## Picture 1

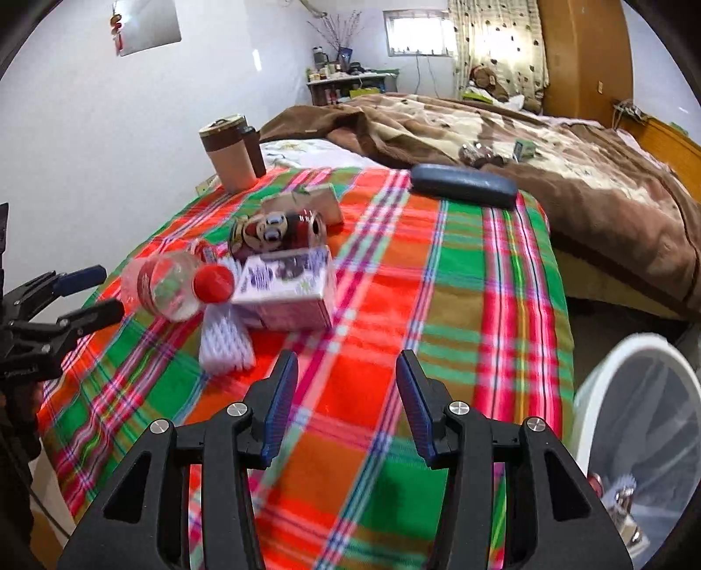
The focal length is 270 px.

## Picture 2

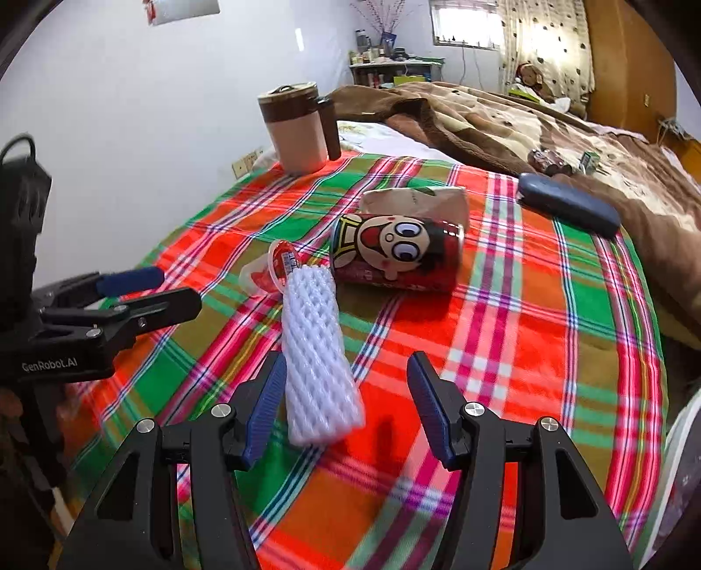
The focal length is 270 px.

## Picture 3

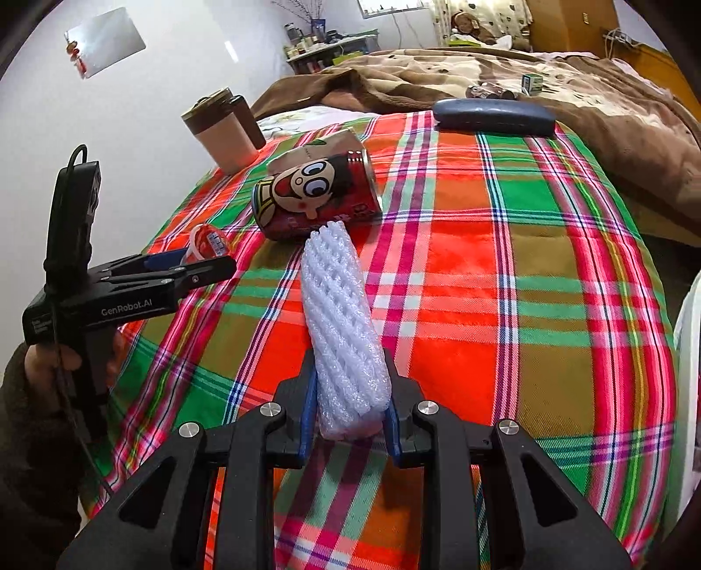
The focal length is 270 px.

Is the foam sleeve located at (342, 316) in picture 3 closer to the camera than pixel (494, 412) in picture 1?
yes

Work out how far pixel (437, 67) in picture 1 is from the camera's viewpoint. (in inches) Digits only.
66.8

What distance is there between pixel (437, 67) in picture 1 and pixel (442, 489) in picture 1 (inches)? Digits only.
108.6

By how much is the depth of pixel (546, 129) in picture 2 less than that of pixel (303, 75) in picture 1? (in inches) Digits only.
43.5

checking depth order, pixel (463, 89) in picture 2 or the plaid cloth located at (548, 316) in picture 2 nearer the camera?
plaid cloth located at (548, 316) in picture 2

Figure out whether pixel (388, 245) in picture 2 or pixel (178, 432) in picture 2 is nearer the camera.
pixel (178, 432) in picture 2

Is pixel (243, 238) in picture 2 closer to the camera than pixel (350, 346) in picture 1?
no

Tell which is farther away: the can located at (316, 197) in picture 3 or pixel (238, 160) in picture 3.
pixel (238, 160) in picture 3

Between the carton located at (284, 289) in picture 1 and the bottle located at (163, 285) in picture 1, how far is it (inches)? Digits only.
4.0

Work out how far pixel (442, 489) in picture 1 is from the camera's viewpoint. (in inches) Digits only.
4.2

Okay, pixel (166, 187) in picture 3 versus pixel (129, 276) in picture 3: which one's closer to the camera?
pixel (129, 276) in picture 3

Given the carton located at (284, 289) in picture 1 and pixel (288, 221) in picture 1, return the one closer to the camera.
carton located at (284, 289) in picture 1

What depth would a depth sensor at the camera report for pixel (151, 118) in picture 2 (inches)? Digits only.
28.4

